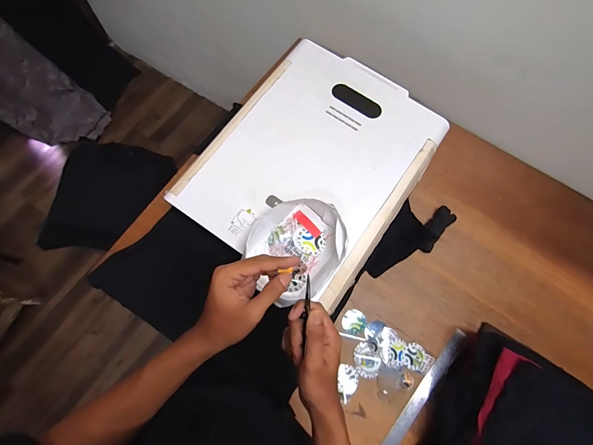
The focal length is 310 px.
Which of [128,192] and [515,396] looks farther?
[128,192]

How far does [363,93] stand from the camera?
27.34 inches

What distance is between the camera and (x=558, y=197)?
81.9 cm

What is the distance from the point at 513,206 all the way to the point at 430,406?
0.551 meters

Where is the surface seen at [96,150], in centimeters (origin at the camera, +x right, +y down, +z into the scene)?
(-68.5, -24.7, 105.2)

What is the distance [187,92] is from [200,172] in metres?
1.438

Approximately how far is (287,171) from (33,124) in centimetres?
172.3

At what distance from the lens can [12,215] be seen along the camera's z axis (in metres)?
1.581

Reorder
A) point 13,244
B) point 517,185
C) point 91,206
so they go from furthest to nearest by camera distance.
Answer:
point 13,244 > point 91,206 > point 517,185

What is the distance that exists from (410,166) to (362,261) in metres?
0.230

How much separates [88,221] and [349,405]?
96.5 cm

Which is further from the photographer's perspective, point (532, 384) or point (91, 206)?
point (91, 206)

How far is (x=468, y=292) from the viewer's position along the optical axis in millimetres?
741

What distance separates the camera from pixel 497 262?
2.522ft

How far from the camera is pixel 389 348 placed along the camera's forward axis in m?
0.693

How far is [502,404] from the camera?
1.804ft

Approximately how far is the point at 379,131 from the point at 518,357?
509 millimetres

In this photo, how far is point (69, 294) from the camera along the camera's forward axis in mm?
1479

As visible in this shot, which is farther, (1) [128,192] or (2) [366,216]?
(1) [128,192]

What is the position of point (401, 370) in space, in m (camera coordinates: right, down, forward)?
(0.234, 0.331, 0.684)

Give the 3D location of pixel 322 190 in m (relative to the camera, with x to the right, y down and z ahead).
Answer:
(0.055, -0.066, 0.634)

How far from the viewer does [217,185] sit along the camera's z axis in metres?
0.623

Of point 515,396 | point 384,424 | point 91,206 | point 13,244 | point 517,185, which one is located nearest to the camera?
point 515,396
